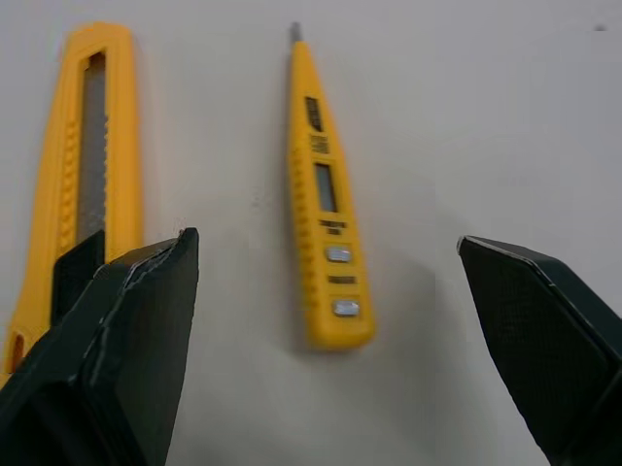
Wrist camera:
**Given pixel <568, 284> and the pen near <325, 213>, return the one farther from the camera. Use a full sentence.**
Between pixel <568, 284> and the pen near <325, 213>, the object deeper in the scene is the pen near <325, 213>.

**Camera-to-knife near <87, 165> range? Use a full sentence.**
Relative to the camera, the knife near <87, 165> sits at a depth of 0.127 m.

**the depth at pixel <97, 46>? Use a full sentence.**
As far as I can tell, pixel <97, 46> is 0.150 m from the camera.

